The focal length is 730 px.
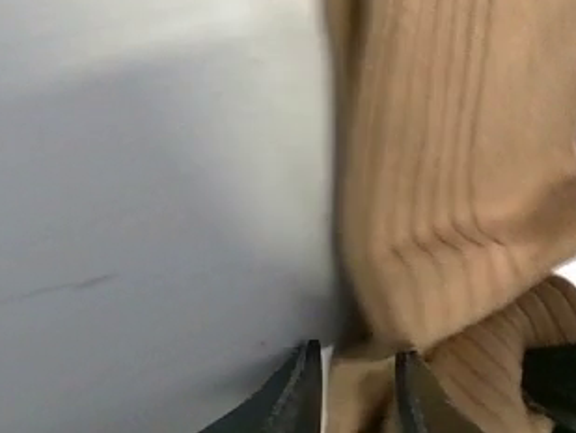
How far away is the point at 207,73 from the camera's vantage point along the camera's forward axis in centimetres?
9.9

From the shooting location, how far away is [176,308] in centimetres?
11.7

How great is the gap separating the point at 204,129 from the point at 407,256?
0.06m

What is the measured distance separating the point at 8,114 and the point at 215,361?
0.202ft

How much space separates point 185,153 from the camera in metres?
0.10

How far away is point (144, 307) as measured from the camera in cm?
11.2

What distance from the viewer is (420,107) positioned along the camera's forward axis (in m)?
0.13

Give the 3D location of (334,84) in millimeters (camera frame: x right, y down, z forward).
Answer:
(8, -21, 118)

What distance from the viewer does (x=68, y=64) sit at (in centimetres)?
8.5

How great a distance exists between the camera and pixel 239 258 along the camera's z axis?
122mm

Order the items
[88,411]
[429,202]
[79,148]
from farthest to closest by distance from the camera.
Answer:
[429,202] > [88,411] > [79,148]

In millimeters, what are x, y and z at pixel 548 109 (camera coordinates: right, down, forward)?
(56, -23, 154)

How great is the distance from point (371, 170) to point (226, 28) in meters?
0.04

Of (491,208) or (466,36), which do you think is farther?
(491,208)

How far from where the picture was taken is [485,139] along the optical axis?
14.4 centimetres

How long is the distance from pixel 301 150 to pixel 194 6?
33mm

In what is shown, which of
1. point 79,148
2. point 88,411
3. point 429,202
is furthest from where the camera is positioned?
point 429,202

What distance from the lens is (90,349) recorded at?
108 mm

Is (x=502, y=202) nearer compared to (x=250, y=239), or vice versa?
(x=250, y=239)

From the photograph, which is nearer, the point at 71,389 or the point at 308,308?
the point at 71,389

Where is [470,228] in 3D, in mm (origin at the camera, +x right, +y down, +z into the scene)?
(39, 3, 154)

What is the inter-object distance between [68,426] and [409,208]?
7.0 cm

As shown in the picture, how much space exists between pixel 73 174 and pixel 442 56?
65 mm
